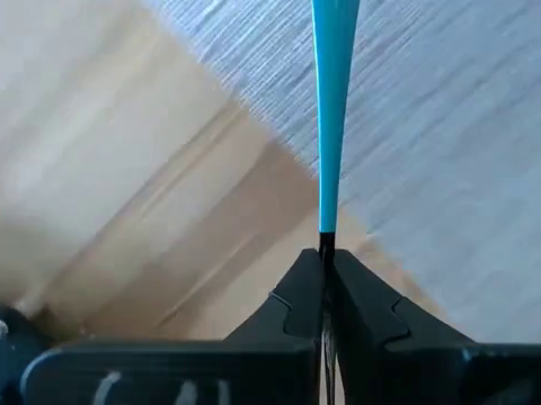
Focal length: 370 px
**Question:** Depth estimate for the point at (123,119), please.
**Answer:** 17.8 centimetres.

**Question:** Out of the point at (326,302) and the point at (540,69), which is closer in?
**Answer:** The point at (326,302).

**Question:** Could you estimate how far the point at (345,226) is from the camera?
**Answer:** 18.1 centimetres.

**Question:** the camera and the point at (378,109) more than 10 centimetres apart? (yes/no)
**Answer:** Yes.

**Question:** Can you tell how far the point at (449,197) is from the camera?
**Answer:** 17.4 centimetres.

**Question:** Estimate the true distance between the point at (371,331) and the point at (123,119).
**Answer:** 15.7 centimetres.

